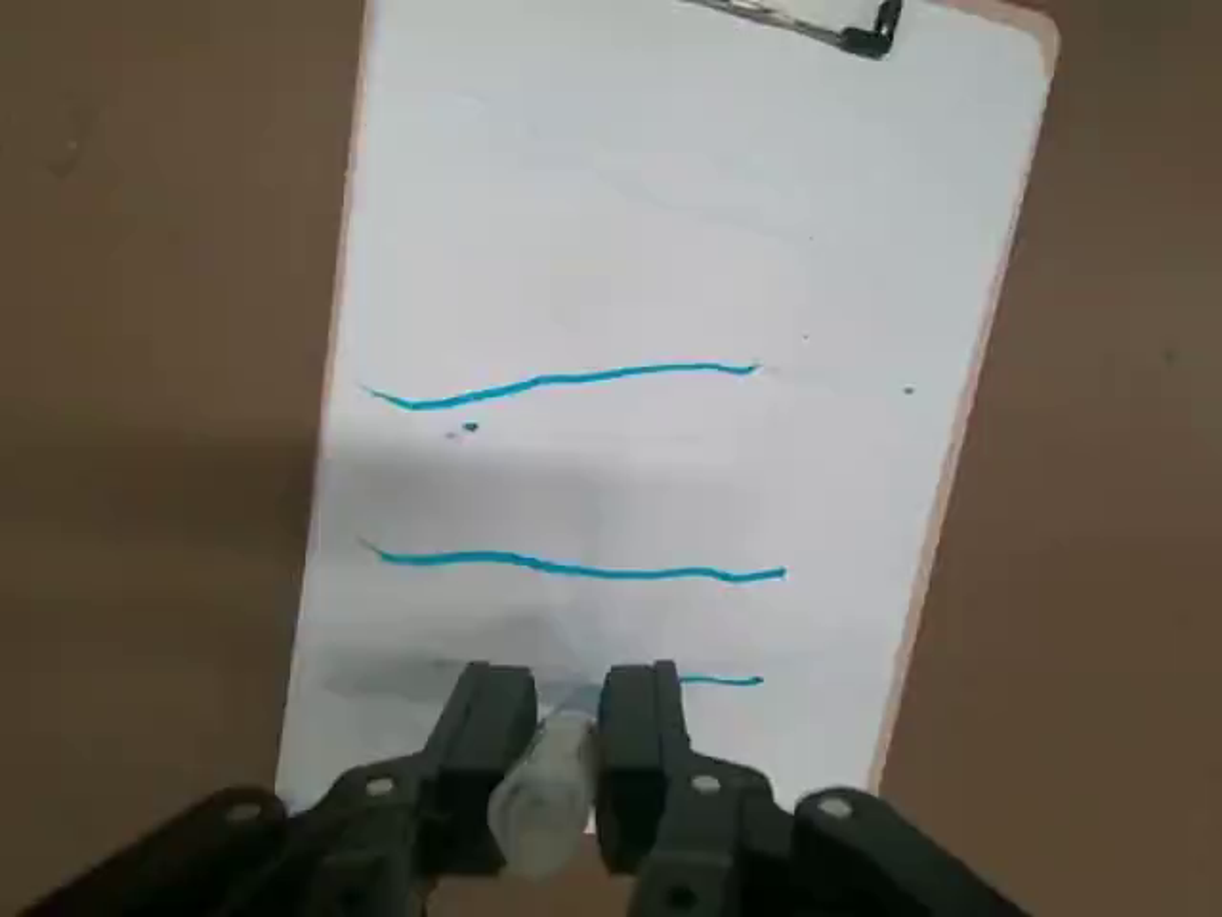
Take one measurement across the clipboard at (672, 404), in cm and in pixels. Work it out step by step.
Actual size ≈ 21.9 cm
Edge pixels: (331, 364), (960, 439)
Size in pixels = √((960 − 331)² + (439 − 364)²) = 633 px
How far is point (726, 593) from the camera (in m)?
0.263
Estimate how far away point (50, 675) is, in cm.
22.6
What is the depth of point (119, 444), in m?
0.217
